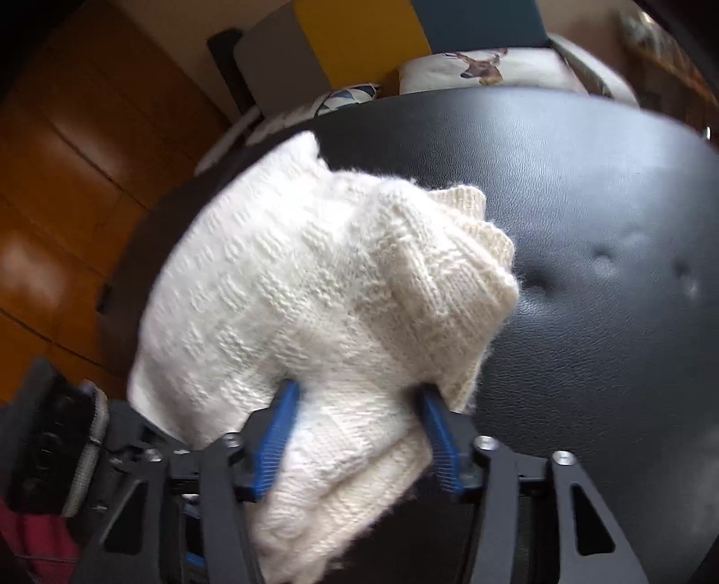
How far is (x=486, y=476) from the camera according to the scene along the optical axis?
2.27 inches

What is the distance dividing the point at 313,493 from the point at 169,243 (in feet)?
1.793

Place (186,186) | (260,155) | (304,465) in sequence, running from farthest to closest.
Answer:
(186,186) > (260,155) > (304,465)

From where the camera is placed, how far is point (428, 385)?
4.08 inches

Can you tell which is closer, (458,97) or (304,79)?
(458,97)

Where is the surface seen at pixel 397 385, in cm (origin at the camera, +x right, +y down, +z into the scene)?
(1.5, 2.8, 10.6)

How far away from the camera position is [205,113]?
1.076m

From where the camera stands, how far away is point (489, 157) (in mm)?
183

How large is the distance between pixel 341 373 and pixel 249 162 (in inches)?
18.49

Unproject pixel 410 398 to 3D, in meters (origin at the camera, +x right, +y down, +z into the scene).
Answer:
(0.021, 0.033, 0.106)

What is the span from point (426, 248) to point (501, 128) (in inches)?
8.30

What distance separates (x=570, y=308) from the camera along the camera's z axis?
0.385 feet

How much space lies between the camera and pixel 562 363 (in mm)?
110

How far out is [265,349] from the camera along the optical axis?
11.4cm

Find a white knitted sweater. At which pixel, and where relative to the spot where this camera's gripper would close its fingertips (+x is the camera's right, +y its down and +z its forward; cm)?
[314, 279], offset (-1.9, -5.1, -1.6)

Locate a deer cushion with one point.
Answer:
[476,67]

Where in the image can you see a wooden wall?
(67, 179)

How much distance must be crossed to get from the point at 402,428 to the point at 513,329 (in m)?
0.078

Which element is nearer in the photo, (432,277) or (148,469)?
(148,469)

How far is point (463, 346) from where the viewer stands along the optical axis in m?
0.097
